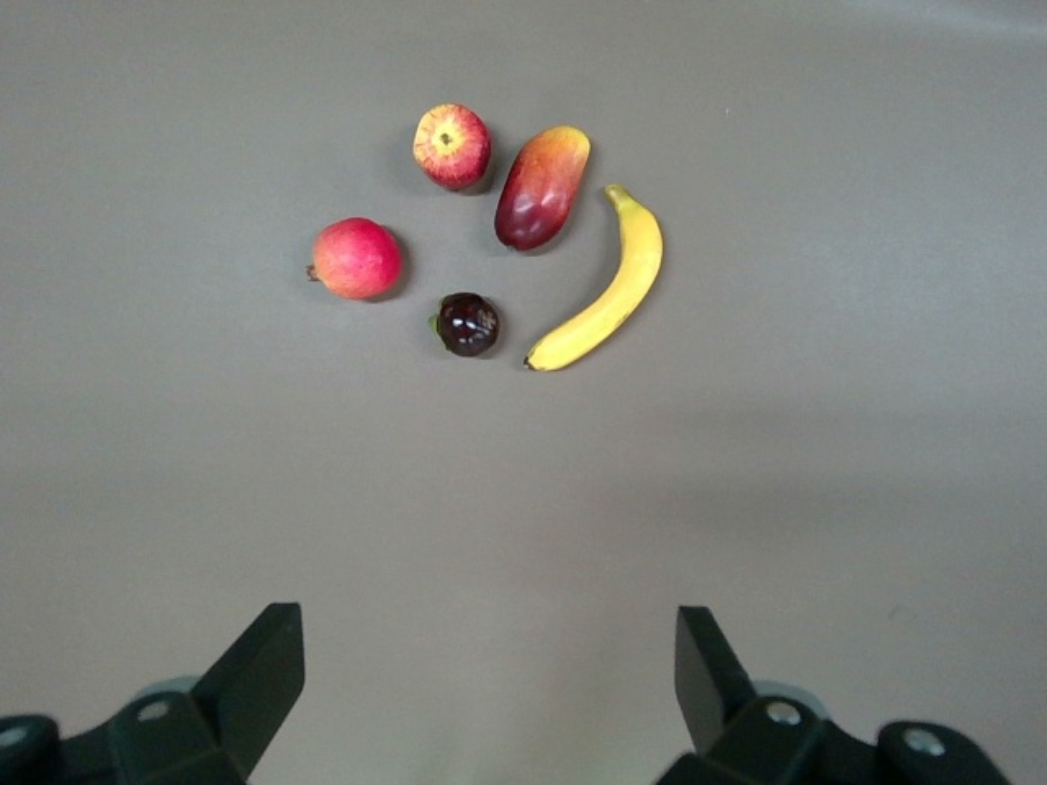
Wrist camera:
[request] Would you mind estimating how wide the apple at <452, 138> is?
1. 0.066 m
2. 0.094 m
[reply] 1
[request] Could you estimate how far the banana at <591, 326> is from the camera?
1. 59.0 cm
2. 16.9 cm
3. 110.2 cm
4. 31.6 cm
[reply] 1
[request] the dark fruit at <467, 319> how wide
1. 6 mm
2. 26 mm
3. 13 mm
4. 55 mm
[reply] 4
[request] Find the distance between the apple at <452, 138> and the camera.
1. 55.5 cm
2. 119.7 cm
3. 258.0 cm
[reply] 1
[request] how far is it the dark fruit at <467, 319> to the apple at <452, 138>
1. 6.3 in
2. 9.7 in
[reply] 1
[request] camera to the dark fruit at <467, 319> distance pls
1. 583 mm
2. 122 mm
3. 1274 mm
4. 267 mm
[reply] 1
